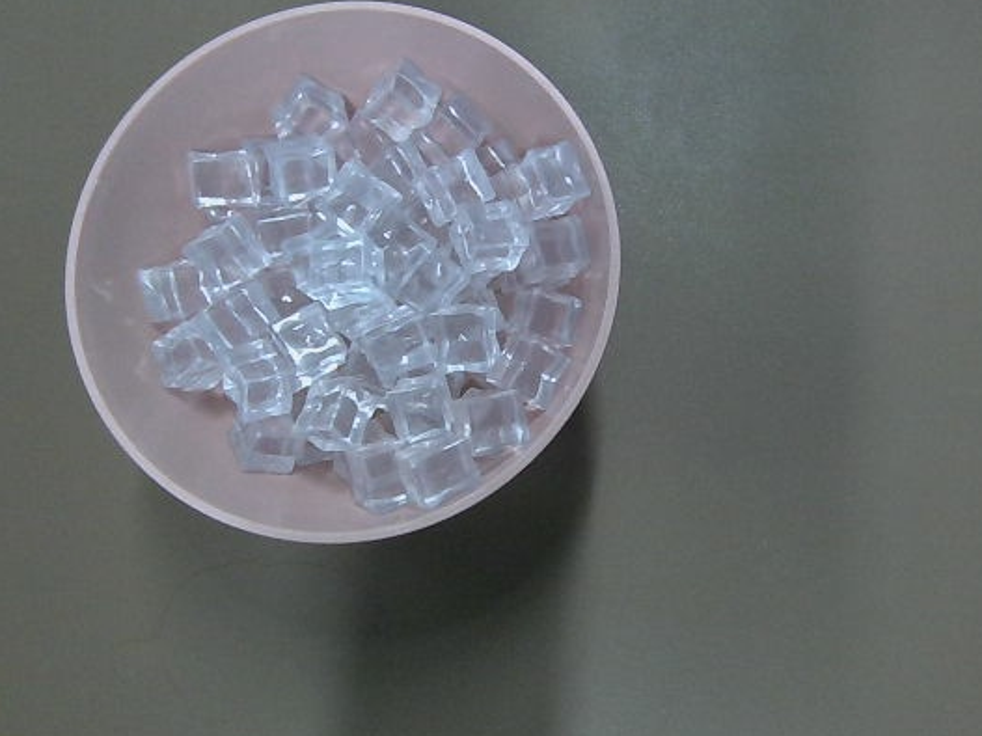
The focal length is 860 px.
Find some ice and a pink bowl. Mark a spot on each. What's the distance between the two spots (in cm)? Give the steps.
Ice: pixel (174, 297), depth ~ 34.5 cm
Pink bowl: pixel (211, 101), depth ~ 34.1 cm
Gap in the image plane ~ 7.9 cm
Depth gap = 34.5 - 34.1 = 0.4 cm
Straight-line distance = sqrt(gap in the image plane**2 + depth gap**2) = sqrt(7.9**2 + 0.4**2) = 7.9 cm
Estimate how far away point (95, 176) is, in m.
0.317
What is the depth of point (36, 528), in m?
0.396
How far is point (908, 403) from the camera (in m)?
0.386
